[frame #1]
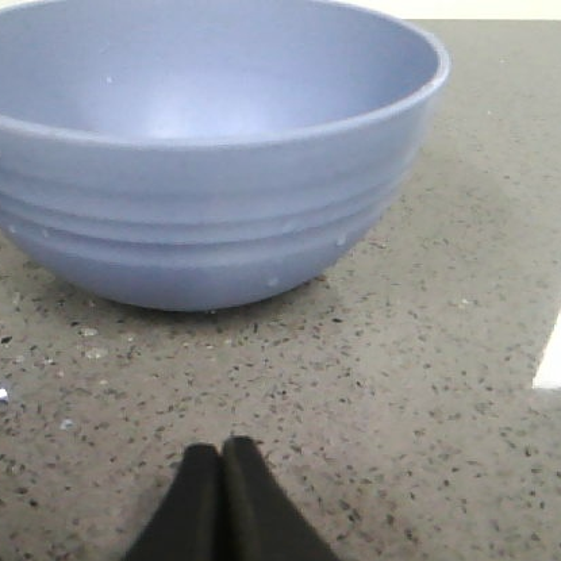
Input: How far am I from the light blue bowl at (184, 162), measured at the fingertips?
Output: approximately 6.7 cm
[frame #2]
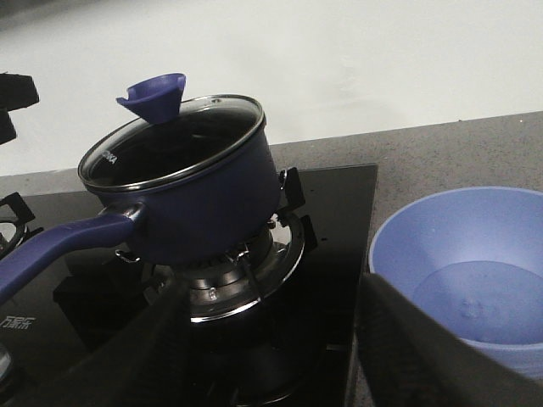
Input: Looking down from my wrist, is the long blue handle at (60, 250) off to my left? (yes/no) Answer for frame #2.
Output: yes
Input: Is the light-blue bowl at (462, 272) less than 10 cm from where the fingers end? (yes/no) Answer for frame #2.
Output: no
